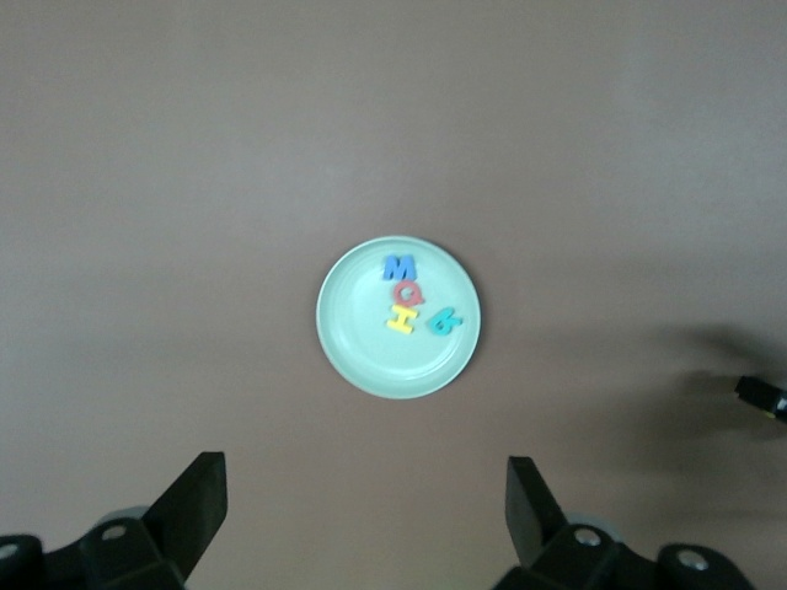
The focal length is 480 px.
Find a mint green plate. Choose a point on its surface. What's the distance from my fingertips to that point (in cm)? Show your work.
Where the fingertips would meet: at (367, 480), depth ~ 16.4 cm
Mint green plate: at (391, 363), depth ~ 60.9 cm
Ahead = object depth - fingertip depth = 60.9 - 16.4 = 44.5 cm
Right of the fingertips ~ 0.3 cm
Down from the fingertips ~ 1.8 cm
Total distance = sqrt(ahead**2 + right**2 + down**2) = sqrt(44.5**2 + 0.3**2 + 1.8**2) = 44.5 cm
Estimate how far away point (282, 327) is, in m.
0.628
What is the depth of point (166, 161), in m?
0.611
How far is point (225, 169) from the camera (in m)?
0.602
